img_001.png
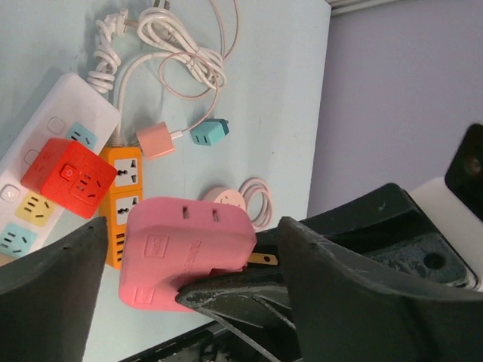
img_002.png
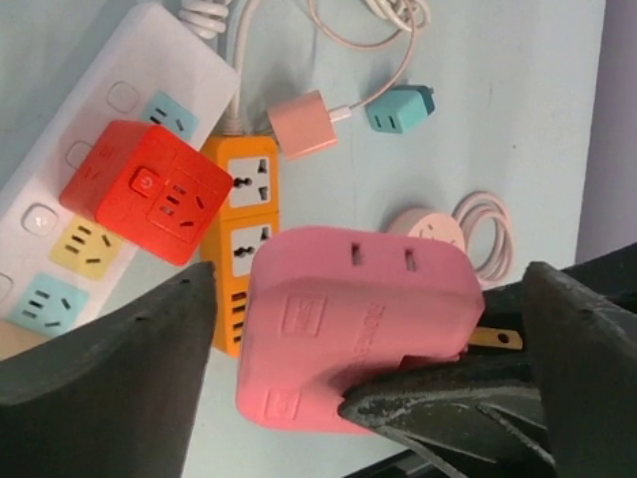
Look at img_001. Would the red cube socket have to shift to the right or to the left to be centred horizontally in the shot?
right
